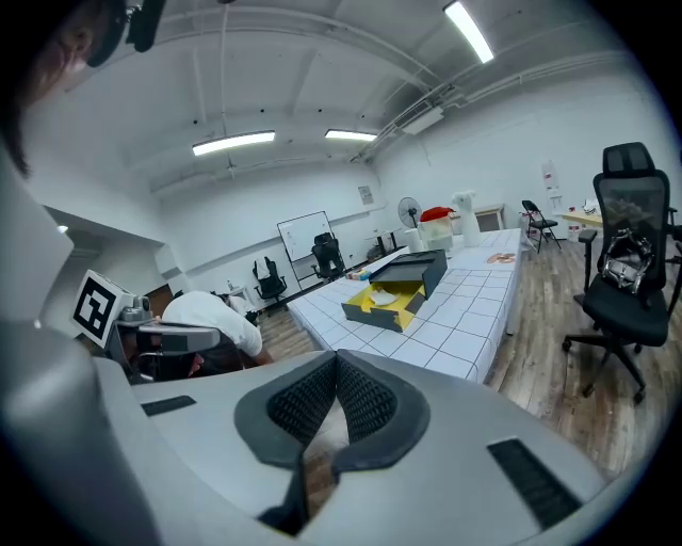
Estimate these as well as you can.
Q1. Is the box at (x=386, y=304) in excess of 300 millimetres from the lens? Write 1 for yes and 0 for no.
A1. 1

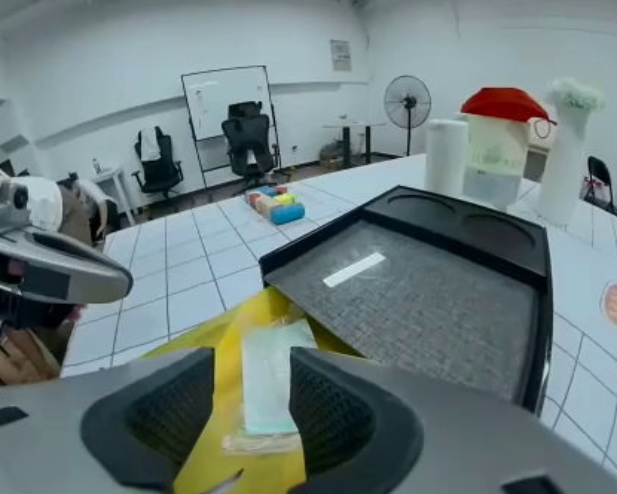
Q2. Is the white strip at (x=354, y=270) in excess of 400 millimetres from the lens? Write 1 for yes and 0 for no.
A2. 0

